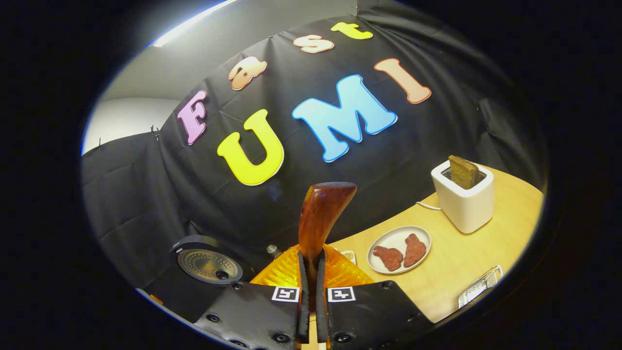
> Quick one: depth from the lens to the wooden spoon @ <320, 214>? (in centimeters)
9.4
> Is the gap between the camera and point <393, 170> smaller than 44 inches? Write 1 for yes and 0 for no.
1
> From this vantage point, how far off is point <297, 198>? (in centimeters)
66.4
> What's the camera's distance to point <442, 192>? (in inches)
13.8
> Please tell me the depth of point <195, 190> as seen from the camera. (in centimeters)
68.2
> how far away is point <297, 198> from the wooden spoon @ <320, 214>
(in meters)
0.579
